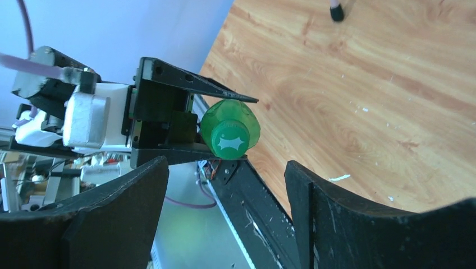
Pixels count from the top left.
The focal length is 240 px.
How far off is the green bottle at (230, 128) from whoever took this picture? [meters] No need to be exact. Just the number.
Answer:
0.19
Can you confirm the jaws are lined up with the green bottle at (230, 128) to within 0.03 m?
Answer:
yes
